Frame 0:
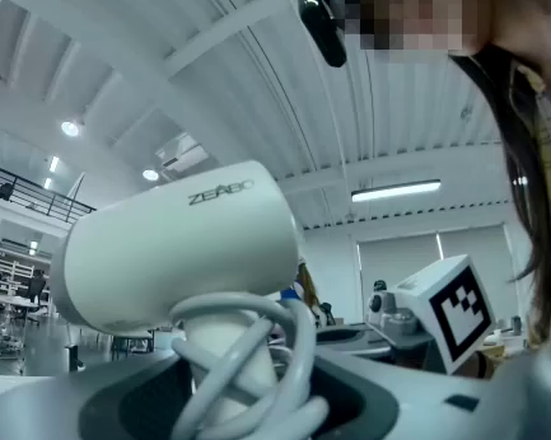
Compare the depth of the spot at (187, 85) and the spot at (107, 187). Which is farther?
The spot at (107, 187) is the farther one.
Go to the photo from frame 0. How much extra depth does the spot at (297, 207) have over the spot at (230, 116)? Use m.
It's 1.71 m deeper.
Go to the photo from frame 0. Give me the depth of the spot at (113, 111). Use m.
That's 3.87 m.
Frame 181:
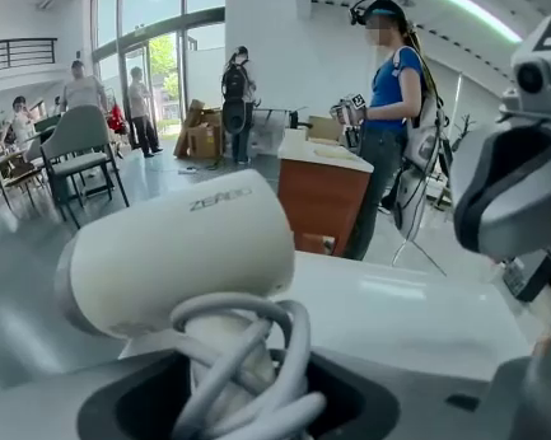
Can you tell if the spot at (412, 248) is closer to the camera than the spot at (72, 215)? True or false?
False
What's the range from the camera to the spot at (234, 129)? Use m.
Its depth is about 2.36 m.
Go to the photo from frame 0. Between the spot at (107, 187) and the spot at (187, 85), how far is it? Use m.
roughly 6.23 m
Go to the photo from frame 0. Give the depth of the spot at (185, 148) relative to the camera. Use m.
Approximately 4.83 m.
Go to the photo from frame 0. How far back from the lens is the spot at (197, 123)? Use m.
I'd say 1.47 m.
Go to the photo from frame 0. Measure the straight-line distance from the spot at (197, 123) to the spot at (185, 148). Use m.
Looks like 3.99 m.
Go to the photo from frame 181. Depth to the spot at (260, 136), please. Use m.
Its depth is about 3.04 m.
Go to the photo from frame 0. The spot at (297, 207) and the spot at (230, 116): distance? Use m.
About 2.02 m apart.
